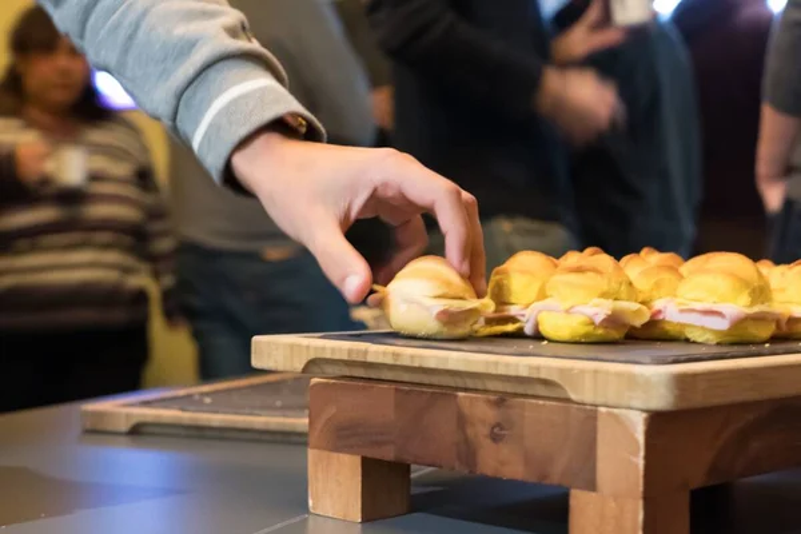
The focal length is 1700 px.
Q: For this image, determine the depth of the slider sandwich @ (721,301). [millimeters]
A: 1062 mm
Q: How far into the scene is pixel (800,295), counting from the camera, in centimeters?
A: 114.3 cm
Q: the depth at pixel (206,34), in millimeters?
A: 1179 mm
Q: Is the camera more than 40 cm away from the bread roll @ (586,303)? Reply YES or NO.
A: YES
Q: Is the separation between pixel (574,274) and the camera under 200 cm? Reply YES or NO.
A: YES
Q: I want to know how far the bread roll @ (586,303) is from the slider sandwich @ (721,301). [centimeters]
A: 8.4 cm
